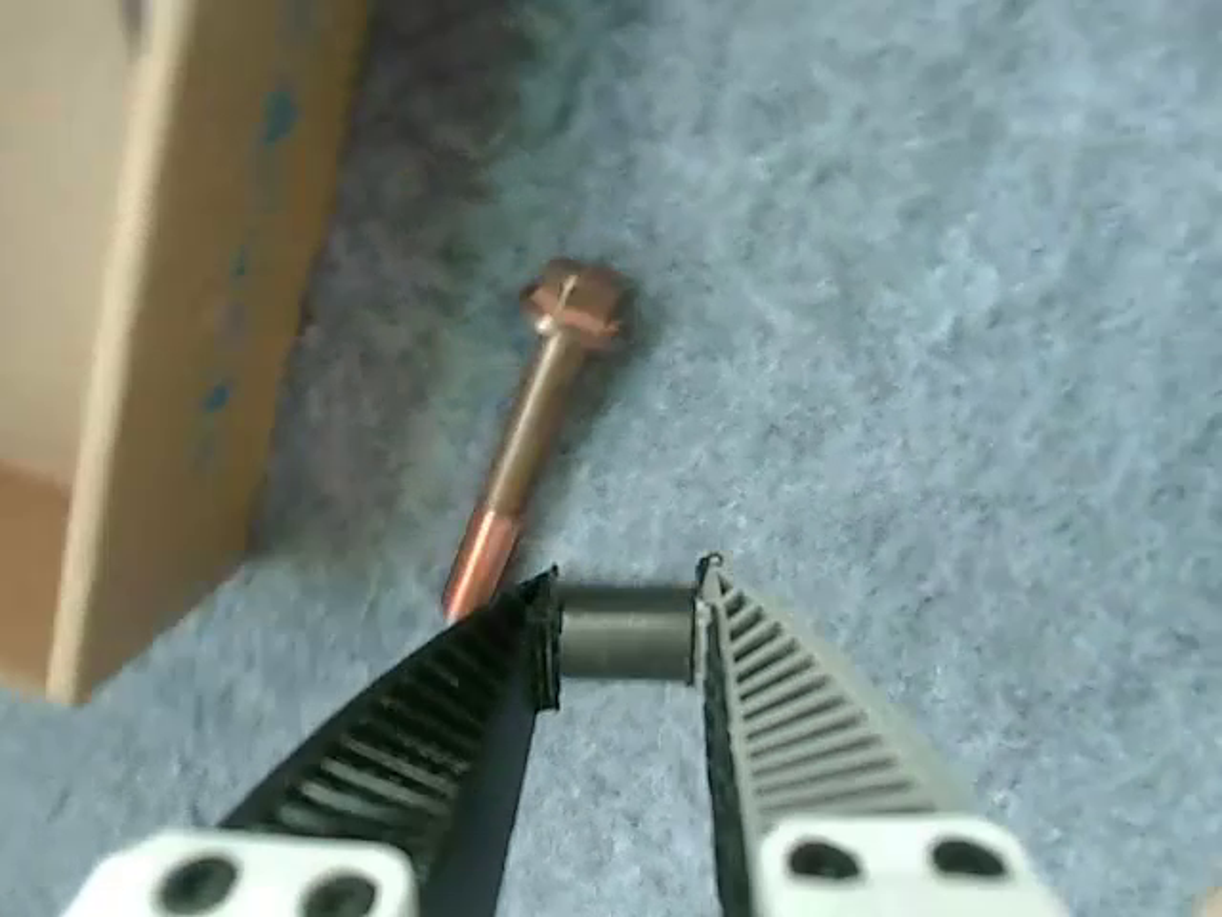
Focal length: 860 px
Query: How much distance separates the camera from the counter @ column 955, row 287? (in metres)
Result: 0.145m
Query: The sleeve: how wide? (in metres)
Result: 0.013m
Query: Give the true size of the sleeve along its longest axis. (in metres)
Result: 0.019m
